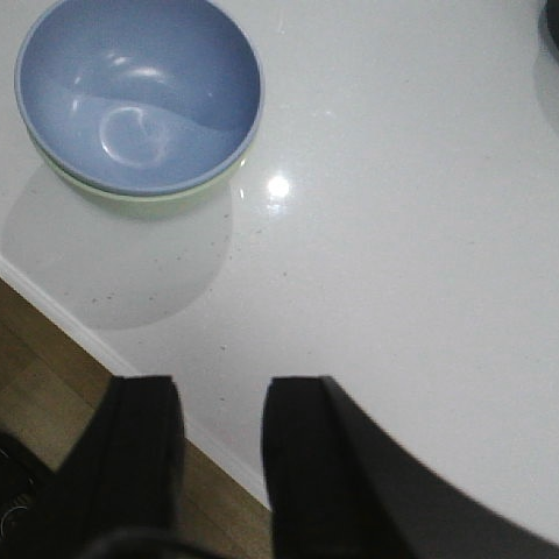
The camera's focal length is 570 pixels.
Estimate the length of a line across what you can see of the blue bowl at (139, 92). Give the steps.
Real size ~ 13.2 cm
Edge pixels: (16, 98), (261, 98)
Apparent size = 261 - 16 = 245 px
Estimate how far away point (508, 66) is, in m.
0.43
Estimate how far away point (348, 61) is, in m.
0.43
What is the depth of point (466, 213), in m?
0.38
